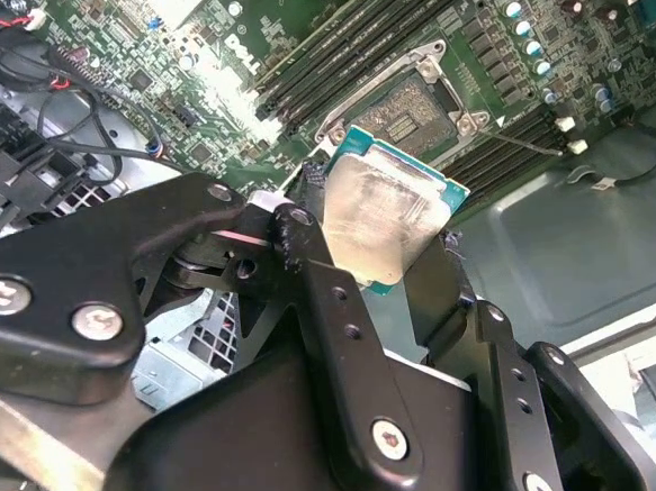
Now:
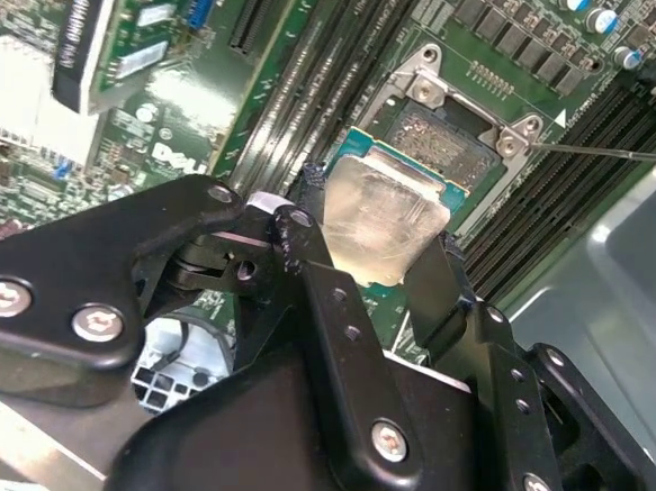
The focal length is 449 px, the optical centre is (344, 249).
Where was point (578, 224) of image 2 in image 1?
[488, 195]
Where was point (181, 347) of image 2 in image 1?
hidden
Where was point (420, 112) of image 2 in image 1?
[419, 82]
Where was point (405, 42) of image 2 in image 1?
[427, 33]
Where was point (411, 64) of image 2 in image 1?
[425, 49]
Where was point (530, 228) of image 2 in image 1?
hidden
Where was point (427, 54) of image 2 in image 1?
[436, 46]
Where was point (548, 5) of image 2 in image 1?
[516, 45]
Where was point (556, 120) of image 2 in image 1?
[497, 121]
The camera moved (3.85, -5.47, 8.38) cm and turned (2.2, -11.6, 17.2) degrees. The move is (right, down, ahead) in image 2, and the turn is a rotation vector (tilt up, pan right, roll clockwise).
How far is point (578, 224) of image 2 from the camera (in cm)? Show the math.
Match in image 1: (488, 195)
Lens distortion: small
With the camera's turn undone = (488, 195) rotated by (-2.2, 11.6, -17.2) degrees = (571, 151)
Disparity in y = 151 - 224 = -73 px
Pixels from centre = 151 - 249 = -98 px
Depth = (focal length * move down - pixels from centre * move ahead) / disparity = (449 * (-5.47) - (-98) * 8.38) / (-73) = (-2456.03 - (-821.24)) / (-73) = -1634.79 / (-73) = 22.4 cm
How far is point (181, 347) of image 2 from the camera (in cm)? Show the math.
Match in image 1: hidden, so can't triangulate
Estimated depth ≈ 28.5 cm
